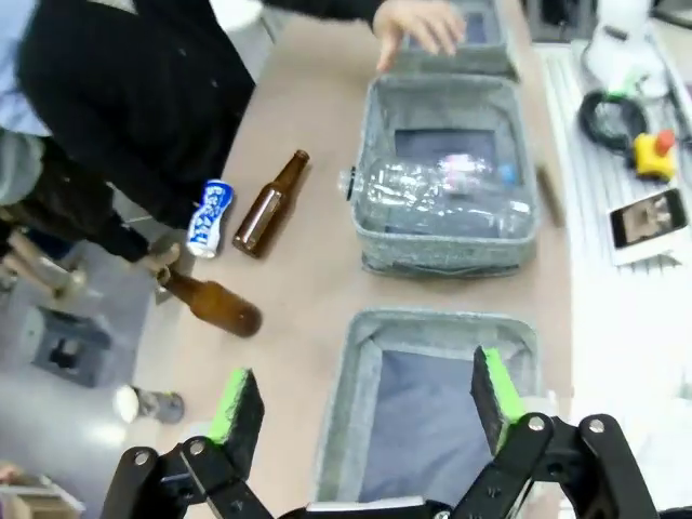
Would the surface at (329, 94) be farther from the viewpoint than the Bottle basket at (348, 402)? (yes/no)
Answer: Yes
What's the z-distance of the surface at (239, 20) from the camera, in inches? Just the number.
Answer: 38.3
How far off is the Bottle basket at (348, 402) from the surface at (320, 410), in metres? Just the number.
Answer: 0.058
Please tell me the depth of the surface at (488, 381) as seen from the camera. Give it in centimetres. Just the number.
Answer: 12.0
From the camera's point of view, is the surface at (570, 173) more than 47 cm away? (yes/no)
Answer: Yes
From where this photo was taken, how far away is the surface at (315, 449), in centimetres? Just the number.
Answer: 47.7
